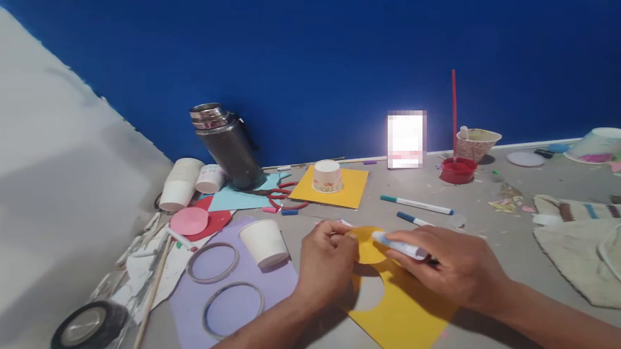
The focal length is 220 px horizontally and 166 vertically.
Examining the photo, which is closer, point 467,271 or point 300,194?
point 467,271

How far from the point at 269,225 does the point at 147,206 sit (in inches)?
12.69

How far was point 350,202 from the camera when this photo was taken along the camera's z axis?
0.443 meters

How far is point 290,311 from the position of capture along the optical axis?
0.730ft

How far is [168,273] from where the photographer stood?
0.377 meters

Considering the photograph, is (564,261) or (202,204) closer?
(564,261)

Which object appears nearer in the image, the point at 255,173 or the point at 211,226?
the point at 211,226

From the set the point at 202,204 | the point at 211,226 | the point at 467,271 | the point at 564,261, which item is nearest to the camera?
the point at 467,271

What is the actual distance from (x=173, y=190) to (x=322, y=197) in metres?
0.324

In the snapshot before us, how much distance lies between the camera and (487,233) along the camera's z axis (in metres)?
0.350

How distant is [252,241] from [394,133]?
1.270 feet

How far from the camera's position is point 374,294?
295 mm

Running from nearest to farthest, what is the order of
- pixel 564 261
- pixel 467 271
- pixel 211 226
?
pixel 467 271 → pixel 564 261 → pixel 211 226

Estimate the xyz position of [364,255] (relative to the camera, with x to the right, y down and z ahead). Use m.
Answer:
(0.074, 0.148, 0.303)

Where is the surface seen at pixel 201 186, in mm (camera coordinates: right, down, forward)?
(-249, 38, 519)

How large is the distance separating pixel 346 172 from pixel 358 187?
0.071 meters

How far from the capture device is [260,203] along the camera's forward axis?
48.7 cm

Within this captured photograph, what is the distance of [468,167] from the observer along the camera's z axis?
1.473 feet

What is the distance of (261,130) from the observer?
634 millimetres

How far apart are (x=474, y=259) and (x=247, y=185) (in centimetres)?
45.6

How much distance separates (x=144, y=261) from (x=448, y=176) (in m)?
0.617

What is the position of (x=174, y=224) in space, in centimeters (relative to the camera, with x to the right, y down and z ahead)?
(-27.6, 13.6, 46.2)

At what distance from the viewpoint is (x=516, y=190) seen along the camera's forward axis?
41.3 cm
